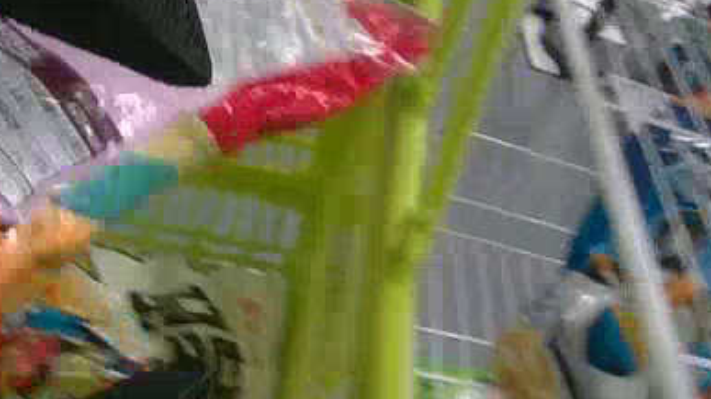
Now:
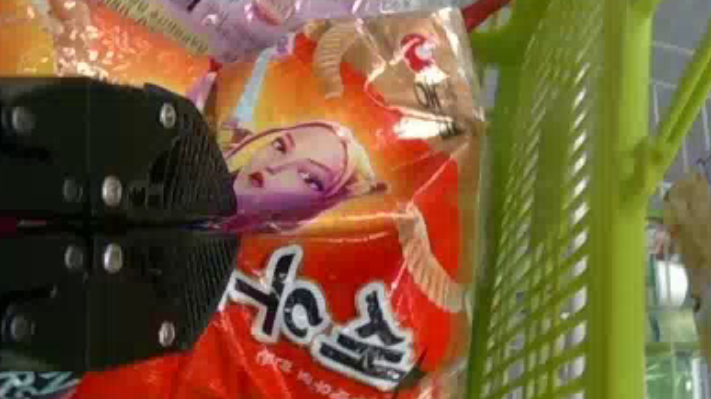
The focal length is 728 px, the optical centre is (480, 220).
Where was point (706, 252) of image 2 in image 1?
[533, 397]
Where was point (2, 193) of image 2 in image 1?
on the gripper
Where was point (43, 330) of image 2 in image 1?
on the gripper
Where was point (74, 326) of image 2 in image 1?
on the gripper
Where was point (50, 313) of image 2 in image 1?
on the gripper
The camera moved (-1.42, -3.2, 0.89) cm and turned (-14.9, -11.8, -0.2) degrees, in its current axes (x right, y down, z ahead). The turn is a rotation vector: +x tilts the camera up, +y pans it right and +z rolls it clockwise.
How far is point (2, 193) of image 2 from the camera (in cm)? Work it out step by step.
Match in image 1: it moves with the camera, so can't triangulate
Depth ≈ 10.6 cm
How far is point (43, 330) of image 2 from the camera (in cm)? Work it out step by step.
Match in image 1: it moves with the camera, so can't triangulate
Depth ≈ 11.6 cm
